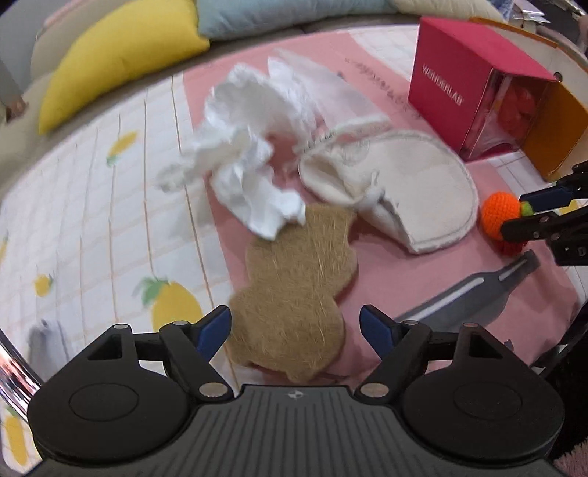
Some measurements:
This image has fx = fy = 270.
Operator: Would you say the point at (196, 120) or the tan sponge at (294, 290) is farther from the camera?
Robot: Farther: the point at (196, 120)
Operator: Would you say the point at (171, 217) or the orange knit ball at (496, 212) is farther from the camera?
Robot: Farther: the point at (171, 217)
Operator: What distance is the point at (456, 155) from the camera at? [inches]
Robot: About 8.9in.
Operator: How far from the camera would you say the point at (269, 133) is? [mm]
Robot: The depth is 210mm.
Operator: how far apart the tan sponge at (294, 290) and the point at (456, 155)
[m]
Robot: Around 0.208m.
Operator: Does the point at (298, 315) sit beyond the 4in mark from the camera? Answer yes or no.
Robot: yes
